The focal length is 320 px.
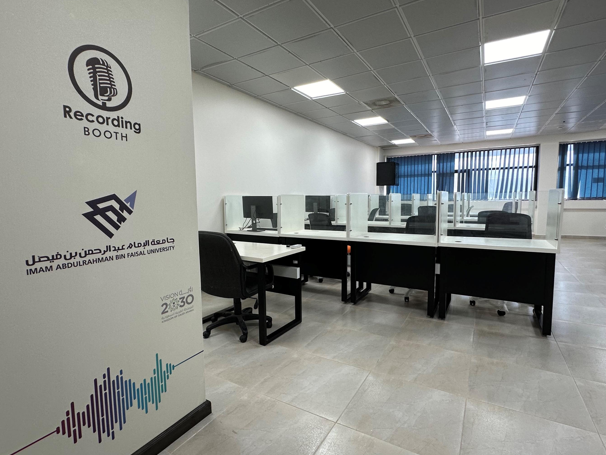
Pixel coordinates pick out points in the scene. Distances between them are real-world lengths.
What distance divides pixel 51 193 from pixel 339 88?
4.70 meters

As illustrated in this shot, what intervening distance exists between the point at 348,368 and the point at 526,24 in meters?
3.71

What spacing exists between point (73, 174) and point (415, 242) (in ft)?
9.98

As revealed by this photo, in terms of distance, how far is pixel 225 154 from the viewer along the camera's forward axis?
4.99 m

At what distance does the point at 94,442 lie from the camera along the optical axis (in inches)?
50.7

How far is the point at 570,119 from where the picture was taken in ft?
23.4

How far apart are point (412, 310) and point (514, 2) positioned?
10.1ft

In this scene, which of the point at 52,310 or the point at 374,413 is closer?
the point at 52,310

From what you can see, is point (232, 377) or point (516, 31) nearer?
point (232, 377)

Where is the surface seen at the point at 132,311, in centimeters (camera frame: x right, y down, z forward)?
(-77, 37, 141)

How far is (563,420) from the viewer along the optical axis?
1784 millimetres

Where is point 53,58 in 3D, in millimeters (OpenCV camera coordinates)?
(-889, -600, 1099)

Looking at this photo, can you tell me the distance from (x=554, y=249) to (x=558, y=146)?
26.6 feet

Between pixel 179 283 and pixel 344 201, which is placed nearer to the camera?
pixel 179 283

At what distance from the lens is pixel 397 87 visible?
16.3 ft

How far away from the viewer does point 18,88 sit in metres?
1.02

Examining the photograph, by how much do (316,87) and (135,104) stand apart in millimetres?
4152

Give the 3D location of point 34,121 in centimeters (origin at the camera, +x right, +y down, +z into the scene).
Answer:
(-92, -36, 106)

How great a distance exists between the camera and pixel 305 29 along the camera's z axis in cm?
326

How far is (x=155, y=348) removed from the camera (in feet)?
4.99

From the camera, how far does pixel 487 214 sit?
386 cm

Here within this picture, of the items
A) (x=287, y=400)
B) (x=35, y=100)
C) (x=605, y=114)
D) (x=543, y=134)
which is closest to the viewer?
(x=35, y=100)

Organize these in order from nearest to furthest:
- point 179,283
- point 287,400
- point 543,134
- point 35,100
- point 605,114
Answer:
point 35,100
point 179,283
point 287,400
point 605,114
point 543,134
